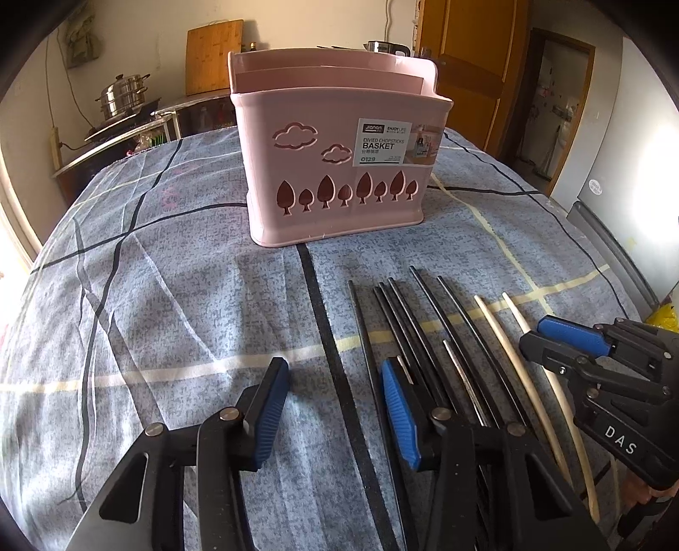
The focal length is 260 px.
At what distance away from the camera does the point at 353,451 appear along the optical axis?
0.103m

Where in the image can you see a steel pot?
[123,96]

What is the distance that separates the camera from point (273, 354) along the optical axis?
0.428ft

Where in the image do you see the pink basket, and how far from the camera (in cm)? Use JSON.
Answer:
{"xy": [340, 170], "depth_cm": 15.8}

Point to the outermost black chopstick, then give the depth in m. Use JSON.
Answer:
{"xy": [361, 322], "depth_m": 0.145}

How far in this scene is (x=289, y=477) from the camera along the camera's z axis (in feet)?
0.307

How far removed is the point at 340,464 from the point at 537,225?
0.314 m

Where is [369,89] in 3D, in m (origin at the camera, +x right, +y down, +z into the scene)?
(0.019, -0.120, 0.115)

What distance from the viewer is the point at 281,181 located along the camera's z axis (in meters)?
0.152

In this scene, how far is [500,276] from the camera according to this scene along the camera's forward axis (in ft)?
0.573

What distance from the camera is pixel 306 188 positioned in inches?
6.42

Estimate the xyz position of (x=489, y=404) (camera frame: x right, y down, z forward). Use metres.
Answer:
(0.084, 0.059, 0.116)

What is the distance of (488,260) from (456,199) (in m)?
0.094

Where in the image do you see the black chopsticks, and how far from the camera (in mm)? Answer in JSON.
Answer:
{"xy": [411, 321], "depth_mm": 147}

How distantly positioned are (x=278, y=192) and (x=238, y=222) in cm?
6.0

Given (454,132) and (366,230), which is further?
(454,132)

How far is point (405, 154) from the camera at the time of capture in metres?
0.161

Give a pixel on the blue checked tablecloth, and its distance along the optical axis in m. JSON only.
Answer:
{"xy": [170, 297], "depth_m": 0.147}

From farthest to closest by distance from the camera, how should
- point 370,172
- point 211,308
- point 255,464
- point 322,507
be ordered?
point 370,172, point 211,308, point 322,507, point 255,464

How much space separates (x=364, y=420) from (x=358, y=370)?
0.026 meters

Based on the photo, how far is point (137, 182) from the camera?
263 millimetres

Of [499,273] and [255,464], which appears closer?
[255,464]
